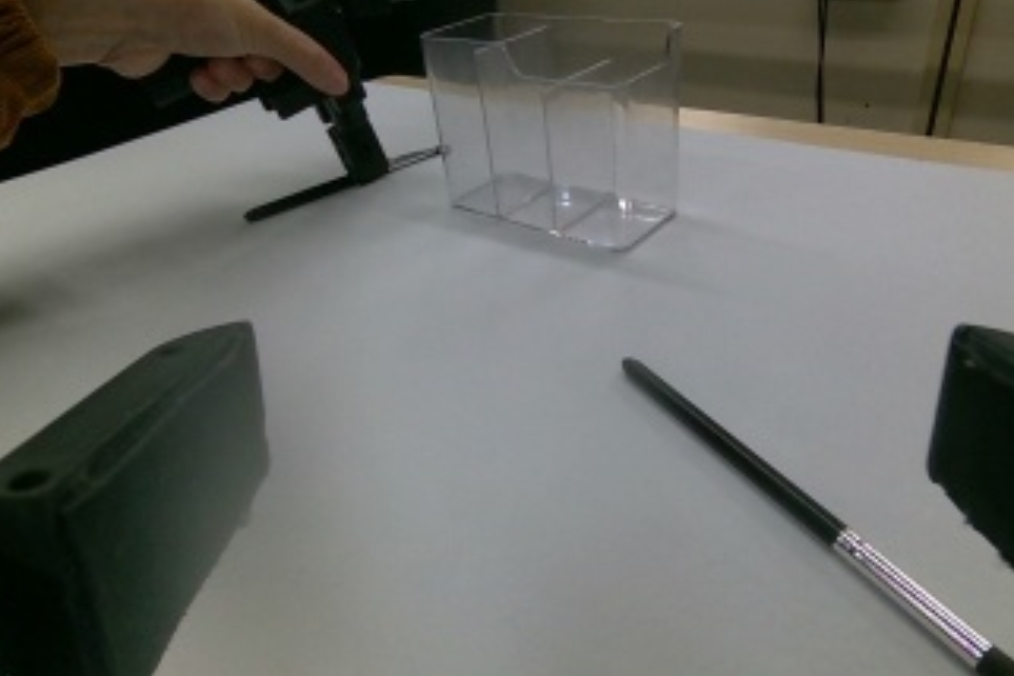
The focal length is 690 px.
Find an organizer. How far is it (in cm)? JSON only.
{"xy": [554, 86], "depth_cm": 32.1}
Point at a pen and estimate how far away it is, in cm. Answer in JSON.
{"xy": [927, 614], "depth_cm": 17.3}
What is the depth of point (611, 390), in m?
0.260
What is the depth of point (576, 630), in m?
0.180
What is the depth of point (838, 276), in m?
0.312
